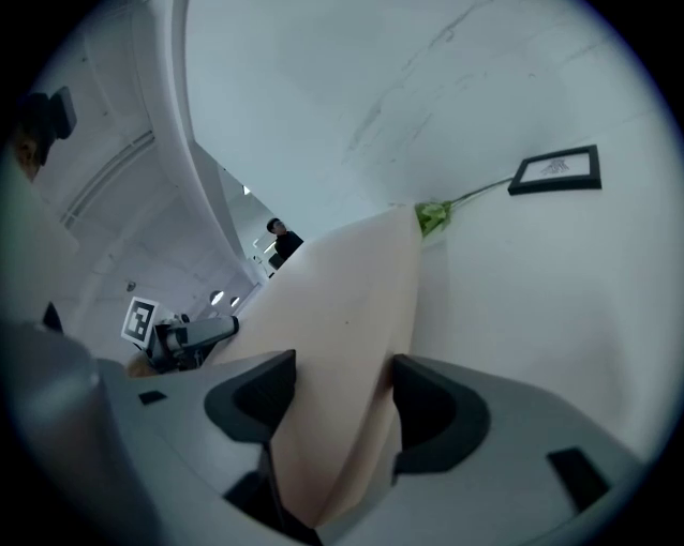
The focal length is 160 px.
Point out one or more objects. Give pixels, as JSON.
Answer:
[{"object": "board", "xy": [343, 311]}]

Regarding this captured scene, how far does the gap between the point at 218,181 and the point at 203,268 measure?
4821mm

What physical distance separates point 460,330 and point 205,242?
571.7cm

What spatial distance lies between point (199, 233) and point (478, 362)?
5379 millimetres

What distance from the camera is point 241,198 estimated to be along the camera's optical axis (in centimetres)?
383.4

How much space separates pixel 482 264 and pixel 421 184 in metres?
0.277

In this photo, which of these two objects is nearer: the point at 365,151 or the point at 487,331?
the point at 487,331

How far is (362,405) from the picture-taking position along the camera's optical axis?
0.069 m

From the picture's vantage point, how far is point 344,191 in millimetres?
507

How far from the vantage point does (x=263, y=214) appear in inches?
167.37

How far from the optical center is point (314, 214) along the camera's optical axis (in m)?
0.705

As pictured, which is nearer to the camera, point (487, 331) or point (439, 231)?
point (487, 331)

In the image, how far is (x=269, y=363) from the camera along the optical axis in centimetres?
7.2

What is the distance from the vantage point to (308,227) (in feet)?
2.692

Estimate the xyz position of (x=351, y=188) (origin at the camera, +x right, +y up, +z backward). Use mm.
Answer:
(29, 273, -486)

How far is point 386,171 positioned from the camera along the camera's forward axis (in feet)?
1.235

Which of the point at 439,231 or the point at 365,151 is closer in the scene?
the point at 439,231

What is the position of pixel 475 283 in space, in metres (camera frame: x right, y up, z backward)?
(0.164, -0.012, -0.164)
